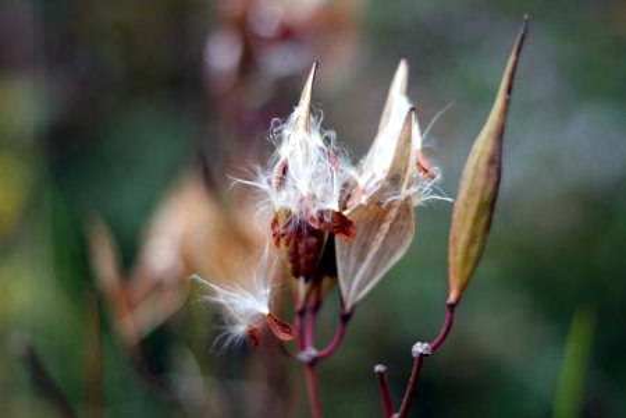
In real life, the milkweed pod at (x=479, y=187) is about 8.3cm long.
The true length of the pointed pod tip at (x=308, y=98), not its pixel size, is 2.0cm.
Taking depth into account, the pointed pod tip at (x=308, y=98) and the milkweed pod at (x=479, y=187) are 5.4cm apart.
